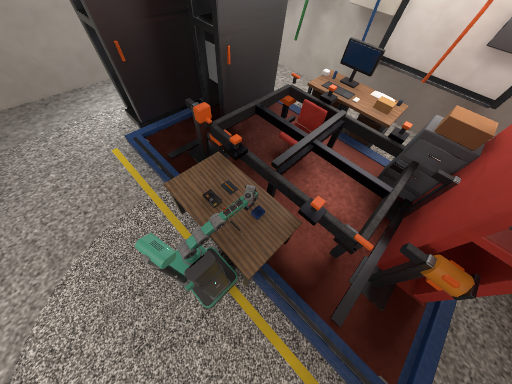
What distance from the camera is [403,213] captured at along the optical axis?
280.5 centimetres

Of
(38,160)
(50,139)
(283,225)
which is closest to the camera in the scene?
(283,225)

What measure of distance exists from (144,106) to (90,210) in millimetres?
1962

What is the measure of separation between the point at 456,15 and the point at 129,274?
6.069 metres

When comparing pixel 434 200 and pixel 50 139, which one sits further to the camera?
pixel 50 139

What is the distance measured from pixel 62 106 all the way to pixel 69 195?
2.452 metres

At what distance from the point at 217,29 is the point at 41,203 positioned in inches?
137.72

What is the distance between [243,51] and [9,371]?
4.672m

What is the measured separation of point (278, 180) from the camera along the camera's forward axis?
2.299m

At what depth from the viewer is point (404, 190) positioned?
2995 millimetres

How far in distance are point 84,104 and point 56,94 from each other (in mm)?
767

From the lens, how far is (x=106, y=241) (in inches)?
100.60

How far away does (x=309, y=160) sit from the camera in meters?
3.401

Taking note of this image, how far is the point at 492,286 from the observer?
62.20 inches

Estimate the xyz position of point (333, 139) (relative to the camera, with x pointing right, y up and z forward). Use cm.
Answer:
(138.7, 94.0, 345.2)

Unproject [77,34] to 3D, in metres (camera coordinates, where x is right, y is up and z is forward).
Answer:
(-3.591, 3.168, 3.880)

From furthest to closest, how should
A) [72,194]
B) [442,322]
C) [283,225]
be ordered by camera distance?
[72,194] → [442,322] → [283,225]

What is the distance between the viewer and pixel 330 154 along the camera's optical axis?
8.680ft

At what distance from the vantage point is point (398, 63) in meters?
3.844

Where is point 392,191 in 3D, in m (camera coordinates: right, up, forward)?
(1.649, 0.006, 2.330)

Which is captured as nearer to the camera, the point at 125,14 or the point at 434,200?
the point at 434,200

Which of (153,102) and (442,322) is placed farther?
(153,102)

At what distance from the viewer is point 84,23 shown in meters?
2.727
